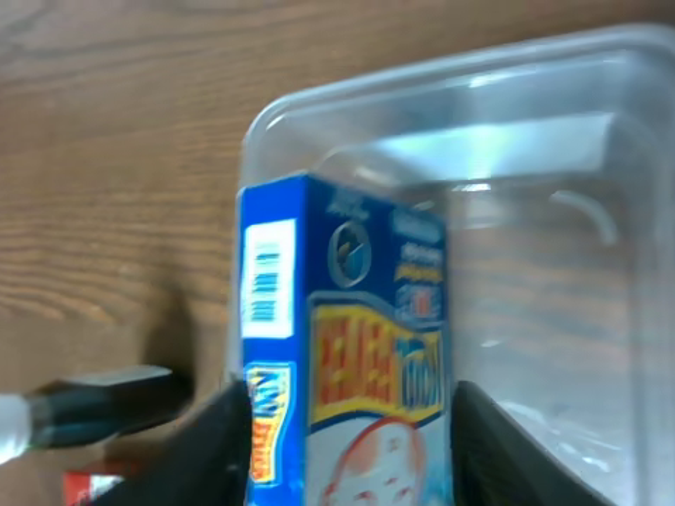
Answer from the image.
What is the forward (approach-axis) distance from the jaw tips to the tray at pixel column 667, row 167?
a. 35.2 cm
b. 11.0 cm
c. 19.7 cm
b
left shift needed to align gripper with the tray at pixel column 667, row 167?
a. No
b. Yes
a
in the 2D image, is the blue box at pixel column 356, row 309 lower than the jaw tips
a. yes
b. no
b
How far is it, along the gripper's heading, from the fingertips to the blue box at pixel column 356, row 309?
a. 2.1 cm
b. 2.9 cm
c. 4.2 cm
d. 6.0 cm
d
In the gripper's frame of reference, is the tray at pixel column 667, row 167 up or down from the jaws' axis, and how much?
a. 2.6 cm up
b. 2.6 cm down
a
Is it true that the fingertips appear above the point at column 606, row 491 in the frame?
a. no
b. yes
b
